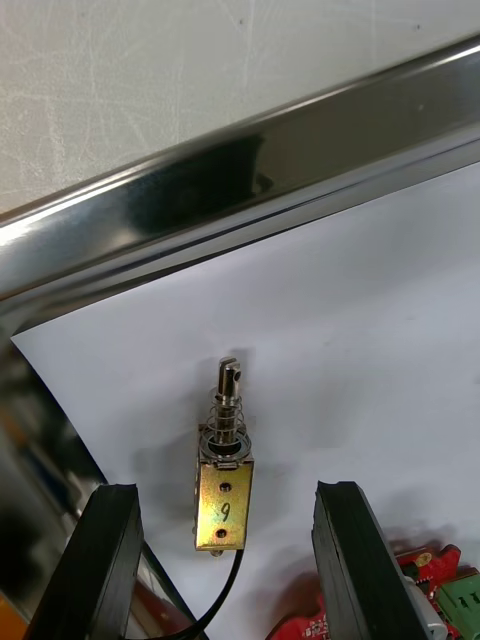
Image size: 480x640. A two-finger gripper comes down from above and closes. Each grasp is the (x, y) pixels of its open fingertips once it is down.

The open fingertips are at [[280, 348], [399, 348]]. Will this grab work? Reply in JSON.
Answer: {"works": false, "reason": "misses"}

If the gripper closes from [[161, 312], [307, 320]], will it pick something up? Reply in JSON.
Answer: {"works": false, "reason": "misses"}

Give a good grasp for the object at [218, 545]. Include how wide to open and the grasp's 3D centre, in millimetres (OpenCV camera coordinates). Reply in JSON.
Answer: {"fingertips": [[154, 444], [289, 444]], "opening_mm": 37, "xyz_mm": [-2, 36, 106]}

